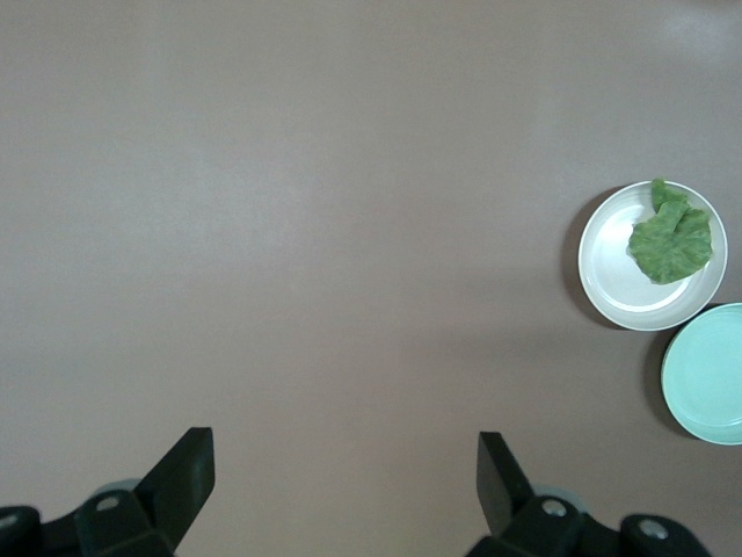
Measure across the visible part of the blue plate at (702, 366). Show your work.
Physical span ≈ 17.3 cm
Opposite edges: (702, 313), (702, 438)
Span in pixels = 438 − 313 = 125 px
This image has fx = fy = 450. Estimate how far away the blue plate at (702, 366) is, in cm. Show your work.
Depth = focal length × physical span / span in pixels = 450 × 17.3 / 125 = 62.3 cm
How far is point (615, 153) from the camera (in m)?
0.60
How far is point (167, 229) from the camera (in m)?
0.60
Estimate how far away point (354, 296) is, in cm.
61.5
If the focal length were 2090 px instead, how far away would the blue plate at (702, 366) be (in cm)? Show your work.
Depth = focal length × physical span / span in pixels = 2090 × 17.3 / 125 = 289.3 cm
